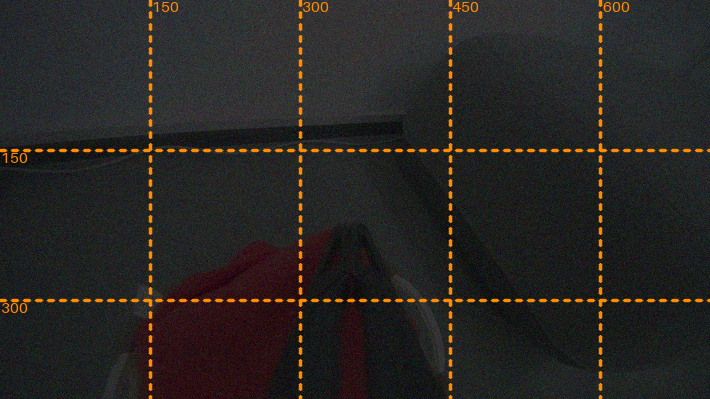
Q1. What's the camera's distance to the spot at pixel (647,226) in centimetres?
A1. 28.0

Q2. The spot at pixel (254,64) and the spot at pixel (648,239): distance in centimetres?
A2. 63.0

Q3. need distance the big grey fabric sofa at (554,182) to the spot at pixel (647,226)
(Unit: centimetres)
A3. 10.6

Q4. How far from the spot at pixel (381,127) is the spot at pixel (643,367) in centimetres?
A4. 69.1

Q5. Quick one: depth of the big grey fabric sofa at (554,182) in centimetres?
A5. 35.1

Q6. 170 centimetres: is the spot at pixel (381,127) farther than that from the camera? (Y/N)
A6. N

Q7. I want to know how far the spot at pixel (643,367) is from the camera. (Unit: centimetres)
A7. 32.9

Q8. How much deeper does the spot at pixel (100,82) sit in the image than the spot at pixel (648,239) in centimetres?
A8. 14.1

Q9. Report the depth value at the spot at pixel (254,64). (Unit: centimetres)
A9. 49.7

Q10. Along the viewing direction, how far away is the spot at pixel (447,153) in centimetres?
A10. 50.1

